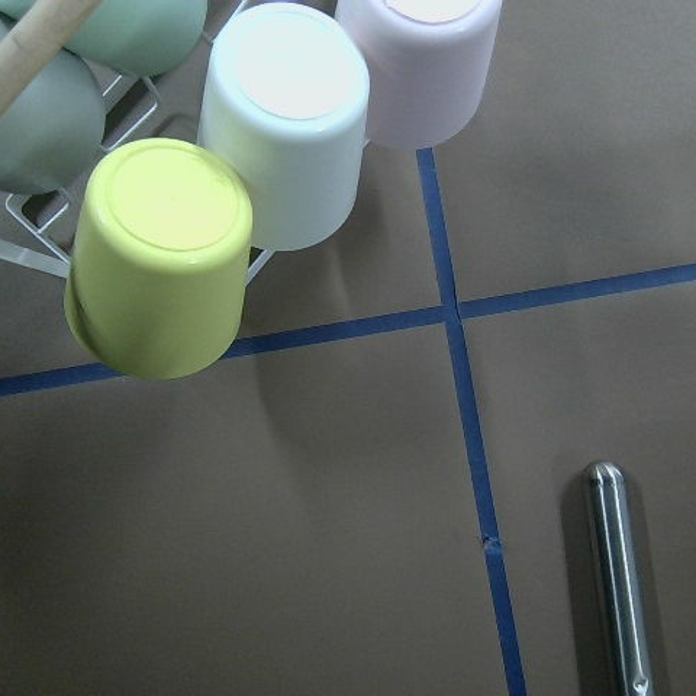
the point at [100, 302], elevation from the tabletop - 130 mm
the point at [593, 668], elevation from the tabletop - 0 mm
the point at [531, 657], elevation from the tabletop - 0 mm
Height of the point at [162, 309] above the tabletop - 137 mm
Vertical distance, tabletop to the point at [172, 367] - 101 mm
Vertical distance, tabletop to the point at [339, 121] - 148 mm
